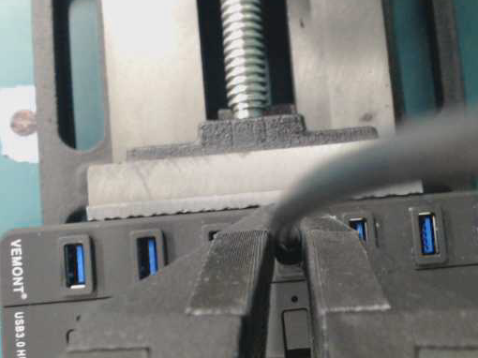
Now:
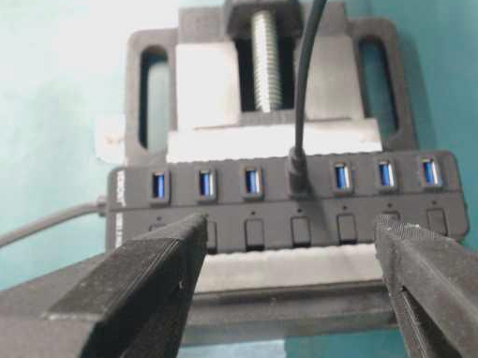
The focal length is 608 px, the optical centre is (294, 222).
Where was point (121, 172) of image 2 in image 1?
[17, 243]
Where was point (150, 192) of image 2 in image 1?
[63, 275]
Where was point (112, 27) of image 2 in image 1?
out of view
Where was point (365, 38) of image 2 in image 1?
out of view
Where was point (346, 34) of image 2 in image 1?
out of view
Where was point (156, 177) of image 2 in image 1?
[73, 248]
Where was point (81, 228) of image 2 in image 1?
out of view
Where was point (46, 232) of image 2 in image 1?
out of view
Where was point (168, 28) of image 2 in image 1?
out of view
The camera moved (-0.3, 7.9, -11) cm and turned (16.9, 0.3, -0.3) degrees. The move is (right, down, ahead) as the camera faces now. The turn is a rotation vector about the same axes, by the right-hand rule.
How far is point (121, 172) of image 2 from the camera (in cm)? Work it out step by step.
In image 1: (17, 243)
Lens distortion: small
With the camera's turn undone = (17, 243) rotated by (-16.9, -0.3, 0.3) degrees = (-3, 429)
Parallax in y = 429 − 172 = 257 px
Pixels from centre = 429 − 222 = 207 px
Depth = (focal length × move down − pixels from centre × move ahead) / parallax = (608 × 7.9 − 207 × (-11)) / 257 = (4803.2 − (-2277)) / 257 = 7080.2 / 257 = 27.5 cm
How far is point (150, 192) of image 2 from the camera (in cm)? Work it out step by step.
In image 1: (63, 275)
Lens distortion: small
With the camera's turn undone = (63, 275) rotated by (-16.9, -0.3, 0.3) degrees = (41, 465)
Parallax in y = 465 − 192 = 273 px
Pixels from centre = 465 − 222 = 243 px
Depth = (focal length × move down − pixels from centre × move ahead) / parallax = (608 × 7.9 − 243 × (-11)) / 273 = (4803.2 − (-2673)) / 273 = 7476.2 / 273 = 27.4 cm
